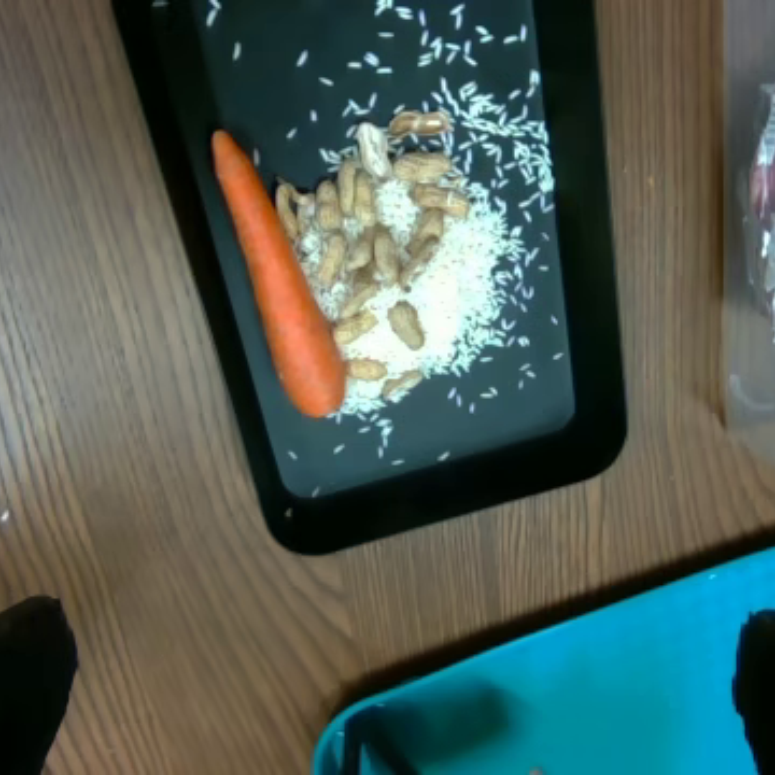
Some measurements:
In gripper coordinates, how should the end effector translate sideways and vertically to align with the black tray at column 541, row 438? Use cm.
Right: 7.5cm, then down: 12.5cm.
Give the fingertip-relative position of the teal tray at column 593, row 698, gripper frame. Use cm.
Right: 12.4cm, then down: 31.9cm, then forward: 25.8cm.
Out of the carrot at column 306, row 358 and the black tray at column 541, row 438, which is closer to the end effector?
The carrot.
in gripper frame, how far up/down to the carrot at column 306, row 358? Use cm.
Down: 5.7cm.
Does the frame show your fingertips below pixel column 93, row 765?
No.
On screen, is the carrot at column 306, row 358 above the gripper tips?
Yes.
